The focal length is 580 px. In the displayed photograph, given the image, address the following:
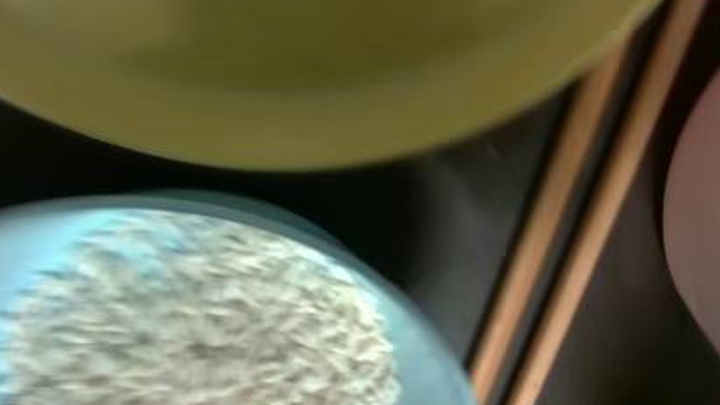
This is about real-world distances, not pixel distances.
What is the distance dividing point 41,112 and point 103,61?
0.02m

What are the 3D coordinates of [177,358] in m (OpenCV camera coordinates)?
(-0.043, 0.037, 0.137)

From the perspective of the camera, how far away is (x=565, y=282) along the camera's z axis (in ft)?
0.48

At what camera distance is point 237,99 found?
12.4 centimetres

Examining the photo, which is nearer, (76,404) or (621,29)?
(621,29)

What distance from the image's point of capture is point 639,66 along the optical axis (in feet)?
0.43

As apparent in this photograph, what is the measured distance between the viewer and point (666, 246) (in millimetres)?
143

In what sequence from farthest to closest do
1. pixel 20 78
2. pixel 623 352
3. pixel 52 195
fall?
pixel 623 352 → pixel 52 195 → pixel 20 78

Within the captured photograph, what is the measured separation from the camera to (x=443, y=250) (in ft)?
0.47

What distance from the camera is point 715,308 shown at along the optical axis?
112mm

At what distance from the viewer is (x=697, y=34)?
0.432 ft

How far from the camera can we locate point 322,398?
14.3cm

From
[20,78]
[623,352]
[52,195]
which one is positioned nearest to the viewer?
[20,78]

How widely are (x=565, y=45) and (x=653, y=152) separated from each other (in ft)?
0.16

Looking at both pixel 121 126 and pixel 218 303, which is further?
pixel 218 303

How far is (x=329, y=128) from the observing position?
12.1 cm

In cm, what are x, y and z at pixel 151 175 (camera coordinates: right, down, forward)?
(-4.6, -0.6, 13.2)

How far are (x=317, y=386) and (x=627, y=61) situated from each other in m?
0.11

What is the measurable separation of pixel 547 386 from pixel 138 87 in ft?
0.42

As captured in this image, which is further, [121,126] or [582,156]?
[582,156]

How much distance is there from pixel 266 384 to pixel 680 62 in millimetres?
126

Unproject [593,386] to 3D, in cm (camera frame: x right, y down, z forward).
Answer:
(6.8, 5.4, 16.0)

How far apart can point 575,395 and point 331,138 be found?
10.6 centimetres
